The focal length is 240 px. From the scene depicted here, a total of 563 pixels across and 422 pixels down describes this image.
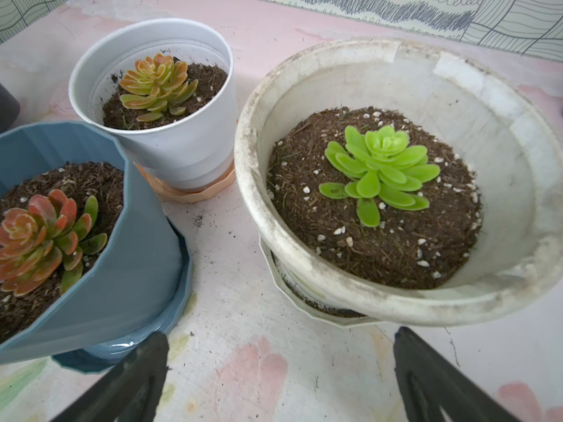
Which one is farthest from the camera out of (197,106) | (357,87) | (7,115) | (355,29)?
(355,29)

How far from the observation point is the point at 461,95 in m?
0.16

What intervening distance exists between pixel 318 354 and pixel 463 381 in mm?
159

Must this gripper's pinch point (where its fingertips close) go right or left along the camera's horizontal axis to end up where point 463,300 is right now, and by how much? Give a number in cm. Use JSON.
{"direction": "right", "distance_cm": 6.8}

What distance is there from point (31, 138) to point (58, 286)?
0.330 ft

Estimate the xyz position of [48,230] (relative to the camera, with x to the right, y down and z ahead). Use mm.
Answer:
(-145, 11, 144)

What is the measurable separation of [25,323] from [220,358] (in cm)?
13.3

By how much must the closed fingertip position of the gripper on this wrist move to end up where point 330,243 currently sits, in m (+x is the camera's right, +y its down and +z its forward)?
(0.030, -0.031, 0.043)

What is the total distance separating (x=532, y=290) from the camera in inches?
3.54

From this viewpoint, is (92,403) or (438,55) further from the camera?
(438,55)

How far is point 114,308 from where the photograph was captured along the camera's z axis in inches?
5.54

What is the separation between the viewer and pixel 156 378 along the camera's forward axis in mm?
89

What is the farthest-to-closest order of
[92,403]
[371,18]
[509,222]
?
[371,18] > [509,222] > [92,403]

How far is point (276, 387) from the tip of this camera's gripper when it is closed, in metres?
0.13

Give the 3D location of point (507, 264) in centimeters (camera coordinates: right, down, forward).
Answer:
(9.5, 2.1, 10.1)

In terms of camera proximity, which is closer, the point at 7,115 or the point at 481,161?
the point at 481,161

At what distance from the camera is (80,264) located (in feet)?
0.51

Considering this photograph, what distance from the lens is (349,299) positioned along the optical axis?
0.09m

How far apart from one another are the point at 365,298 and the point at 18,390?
0.30 meters

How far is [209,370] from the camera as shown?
203 mm

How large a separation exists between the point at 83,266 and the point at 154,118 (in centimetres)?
12.0

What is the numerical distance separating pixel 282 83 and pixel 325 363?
209 mm

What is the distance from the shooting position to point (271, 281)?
9.24 inches

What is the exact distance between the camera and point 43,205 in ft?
0.49

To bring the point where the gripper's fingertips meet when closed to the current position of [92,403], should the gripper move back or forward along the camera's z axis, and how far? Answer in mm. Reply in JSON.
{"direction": "back", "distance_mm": 35}

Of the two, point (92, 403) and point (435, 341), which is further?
point (435, 341)

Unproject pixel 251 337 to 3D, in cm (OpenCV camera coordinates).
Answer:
(-2.8, 10.6, 21.4)
